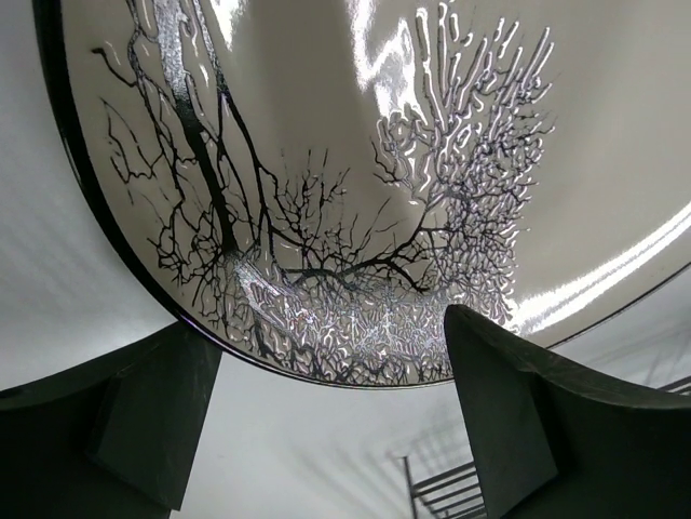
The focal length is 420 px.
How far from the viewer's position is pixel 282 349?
13.7cm

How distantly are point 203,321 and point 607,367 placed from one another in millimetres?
252

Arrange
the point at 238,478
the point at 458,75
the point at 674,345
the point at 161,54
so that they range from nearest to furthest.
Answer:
the point at 161,54
the point at 458,75
the point at 238,478
the point at 674,345

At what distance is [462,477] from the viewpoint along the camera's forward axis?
1.103 ft

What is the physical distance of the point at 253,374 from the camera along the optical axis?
0.177 m

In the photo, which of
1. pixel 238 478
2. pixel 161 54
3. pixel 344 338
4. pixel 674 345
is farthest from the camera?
pixel 674 345

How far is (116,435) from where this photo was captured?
0.081m

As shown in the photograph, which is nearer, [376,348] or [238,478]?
[376,348]

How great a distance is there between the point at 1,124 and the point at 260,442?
182mm

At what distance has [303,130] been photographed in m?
0.111

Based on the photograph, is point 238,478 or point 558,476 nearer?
point 558,476

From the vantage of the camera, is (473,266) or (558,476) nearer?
(558,476)

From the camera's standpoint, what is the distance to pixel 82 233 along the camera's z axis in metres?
0.114

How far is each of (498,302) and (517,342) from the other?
7.5cm

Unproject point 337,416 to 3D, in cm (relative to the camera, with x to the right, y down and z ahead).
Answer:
(-0.6, 7.9, 22.1)

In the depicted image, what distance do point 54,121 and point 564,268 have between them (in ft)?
0.591

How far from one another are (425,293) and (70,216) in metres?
0.111

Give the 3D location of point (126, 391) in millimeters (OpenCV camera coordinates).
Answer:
(-45, 25, 85)

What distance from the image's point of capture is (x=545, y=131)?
5.29 inches

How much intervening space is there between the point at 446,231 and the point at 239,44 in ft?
0.279

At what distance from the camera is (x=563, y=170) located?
146 millimetres

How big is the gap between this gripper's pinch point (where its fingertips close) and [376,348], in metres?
0.021

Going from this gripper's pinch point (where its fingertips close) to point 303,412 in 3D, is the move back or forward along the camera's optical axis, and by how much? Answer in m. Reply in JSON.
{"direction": "forward", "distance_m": 0.059}

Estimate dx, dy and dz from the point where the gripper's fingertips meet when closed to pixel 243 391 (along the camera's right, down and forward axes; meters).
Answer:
(-0.040, 0.039, 0.035)

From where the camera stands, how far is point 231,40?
0.093 metres

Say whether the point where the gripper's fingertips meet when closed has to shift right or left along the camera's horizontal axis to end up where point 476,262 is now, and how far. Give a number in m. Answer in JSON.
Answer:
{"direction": "right", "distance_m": 0.053}

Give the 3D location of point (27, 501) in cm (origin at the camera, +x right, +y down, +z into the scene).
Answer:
(-4.8, 3.5, 6.3)
